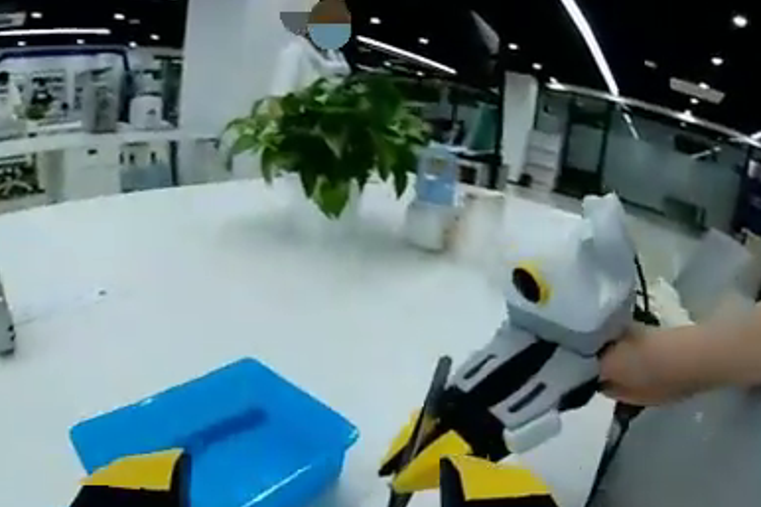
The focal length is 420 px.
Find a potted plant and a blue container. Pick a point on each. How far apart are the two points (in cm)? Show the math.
Potted plant: pixel (334, 133), depth ≈ 67.4 cm
Blue container: pixel (269, 448), depth ≈ 30.3 cm
Difference across the image ≈ 36.3 cm
Depth difference = 67.4 - 30.3 = 37.1 cm
Distance = √(difference across the image² + depth difference²) = √(36.3² + 37.1²) = 51.9 cm
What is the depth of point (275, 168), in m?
0.774
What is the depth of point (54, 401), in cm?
31.0
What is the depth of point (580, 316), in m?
0.184
